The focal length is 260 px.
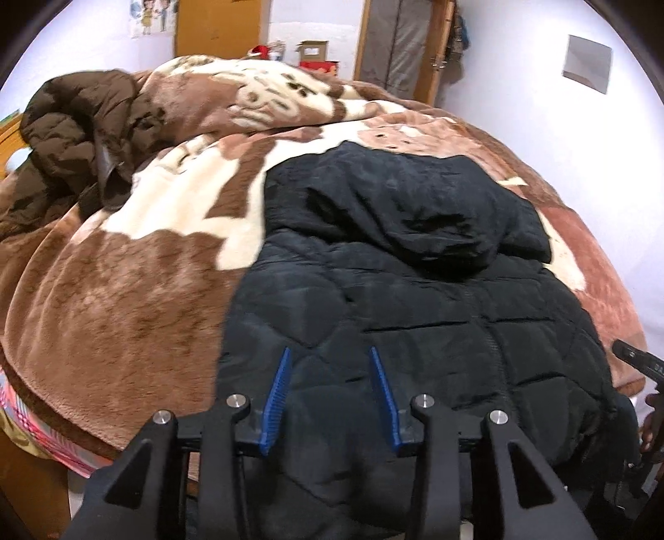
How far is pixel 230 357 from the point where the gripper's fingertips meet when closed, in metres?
0.084

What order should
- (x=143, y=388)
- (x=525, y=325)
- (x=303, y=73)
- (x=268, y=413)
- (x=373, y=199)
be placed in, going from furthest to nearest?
(x=303, y=73) > (x=373, y=199) > (x=525, y=325) > (x=143, y=388) > (x=268, y=413)

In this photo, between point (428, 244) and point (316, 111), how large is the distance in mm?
636

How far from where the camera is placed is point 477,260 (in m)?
0.278

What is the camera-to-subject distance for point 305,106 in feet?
2.040

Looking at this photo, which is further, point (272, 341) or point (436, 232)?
point (436, 232)

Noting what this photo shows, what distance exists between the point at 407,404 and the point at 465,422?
0.86 inches

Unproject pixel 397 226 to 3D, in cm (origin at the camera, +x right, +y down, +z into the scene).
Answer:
(8.5, -7.1, 29.7)

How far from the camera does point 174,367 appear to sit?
0.620 feet

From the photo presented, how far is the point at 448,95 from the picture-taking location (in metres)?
1.933

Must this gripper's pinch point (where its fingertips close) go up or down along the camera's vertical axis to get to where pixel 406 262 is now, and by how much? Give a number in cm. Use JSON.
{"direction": "up", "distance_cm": 6.2}

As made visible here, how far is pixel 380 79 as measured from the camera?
2249mm

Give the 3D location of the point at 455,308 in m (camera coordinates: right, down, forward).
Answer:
(0.135, 0.024, 0.244)

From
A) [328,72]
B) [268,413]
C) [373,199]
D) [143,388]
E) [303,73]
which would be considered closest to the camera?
[268,413]

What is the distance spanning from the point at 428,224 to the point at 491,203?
0.447ft

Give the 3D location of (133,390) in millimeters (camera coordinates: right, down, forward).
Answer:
(-173, 93, 163)

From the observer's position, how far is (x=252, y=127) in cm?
57.3

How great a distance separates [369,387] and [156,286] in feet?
0.890

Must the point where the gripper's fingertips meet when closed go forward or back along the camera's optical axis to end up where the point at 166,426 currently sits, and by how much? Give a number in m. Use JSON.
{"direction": "back", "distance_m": 0.072}

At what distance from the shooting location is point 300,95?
605 mm

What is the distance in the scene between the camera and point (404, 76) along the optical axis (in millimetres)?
2196

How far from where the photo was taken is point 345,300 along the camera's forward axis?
23.8 cm

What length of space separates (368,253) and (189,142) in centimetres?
52.9

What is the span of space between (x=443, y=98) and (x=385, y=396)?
10.307 ft

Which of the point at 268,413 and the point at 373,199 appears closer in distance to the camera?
the point at 268,413

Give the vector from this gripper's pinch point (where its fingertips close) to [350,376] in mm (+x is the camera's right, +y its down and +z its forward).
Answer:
(18, 35, 58)
